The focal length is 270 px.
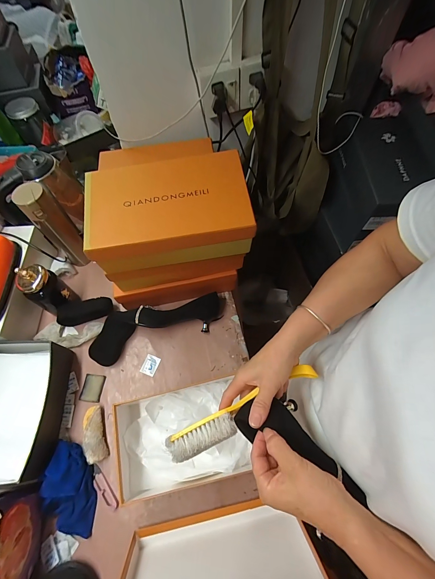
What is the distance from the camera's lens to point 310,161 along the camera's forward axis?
0.71 m

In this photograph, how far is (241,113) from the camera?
25.90 inches

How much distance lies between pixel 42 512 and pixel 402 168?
1051mm

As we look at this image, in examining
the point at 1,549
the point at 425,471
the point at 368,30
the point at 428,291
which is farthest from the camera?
the point at 368,30

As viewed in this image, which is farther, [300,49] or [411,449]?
[300,49]

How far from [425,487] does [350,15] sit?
739 mm

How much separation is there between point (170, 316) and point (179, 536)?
0.42 m

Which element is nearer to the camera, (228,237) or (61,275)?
(228,237)

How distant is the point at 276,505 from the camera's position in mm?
285

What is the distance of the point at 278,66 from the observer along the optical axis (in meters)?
0.62

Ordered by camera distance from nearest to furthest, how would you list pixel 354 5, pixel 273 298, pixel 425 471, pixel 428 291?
pixel 425 471
pixel 428 291
pixel 354 5
pixel 273 298

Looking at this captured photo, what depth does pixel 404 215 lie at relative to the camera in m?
0.30

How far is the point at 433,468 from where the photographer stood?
0.646 feet

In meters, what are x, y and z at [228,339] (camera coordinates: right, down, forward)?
(0.026, 0.122, 0.642)

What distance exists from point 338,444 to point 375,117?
0.81 m

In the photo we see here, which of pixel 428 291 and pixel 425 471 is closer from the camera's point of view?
pixel 425 471

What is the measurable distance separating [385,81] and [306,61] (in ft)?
0.67

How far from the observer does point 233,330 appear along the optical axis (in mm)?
652

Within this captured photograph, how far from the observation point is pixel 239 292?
1.39 metres

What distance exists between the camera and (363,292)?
1.238 feet

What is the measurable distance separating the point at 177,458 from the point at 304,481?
16.4 centimetres

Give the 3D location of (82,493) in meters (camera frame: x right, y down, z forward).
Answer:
(-0.258, 0.392, 0.489)

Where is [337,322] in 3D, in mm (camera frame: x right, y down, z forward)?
(169, 47, 382)
